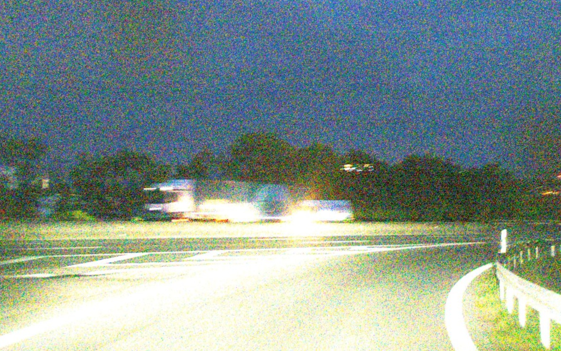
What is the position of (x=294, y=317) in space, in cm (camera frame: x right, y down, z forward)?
(21, 198, 1131)

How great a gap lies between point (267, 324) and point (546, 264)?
17.9 meters

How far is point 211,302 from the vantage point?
1261 centimetres

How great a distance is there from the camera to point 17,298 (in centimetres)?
1232

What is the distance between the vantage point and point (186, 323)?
10134mm

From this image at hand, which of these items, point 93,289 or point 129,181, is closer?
point 93,289

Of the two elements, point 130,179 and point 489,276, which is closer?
point 489,276

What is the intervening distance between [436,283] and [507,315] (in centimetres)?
593

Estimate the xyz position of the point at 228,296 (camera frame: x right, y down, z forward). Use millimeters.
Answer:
(-893, 1997, 13347)

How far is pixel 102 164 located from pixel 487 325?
62192 mm

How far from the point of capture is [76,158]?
2774 inches

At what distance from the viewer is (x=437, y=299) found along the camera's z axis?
14.8 m

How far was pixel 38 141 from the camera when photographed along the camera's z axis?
67918 mm

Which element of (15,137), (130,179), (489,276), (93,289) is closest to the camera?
(93,289)

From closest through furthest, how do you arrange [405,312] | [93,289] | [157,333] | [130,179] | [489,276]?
[157,333] < [405,312] < [93,289] < [489,276] < [130,179]

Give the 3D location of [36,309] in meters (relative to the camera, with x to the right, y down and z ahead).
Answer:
(-3.44, 1.81, 10.98)

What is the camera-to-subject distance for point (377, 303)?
1351 centimetres

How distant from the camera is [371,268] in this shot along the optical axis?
21422 mm

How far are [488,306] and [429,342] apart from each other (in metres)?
4.76

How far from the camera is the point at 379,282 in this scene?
17.5 m

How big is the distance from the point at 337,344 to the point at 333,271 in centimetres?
1101

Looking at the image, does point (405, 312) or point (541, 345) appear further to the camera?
point (405, 312)

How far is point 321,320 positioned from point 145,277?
6.46 meters
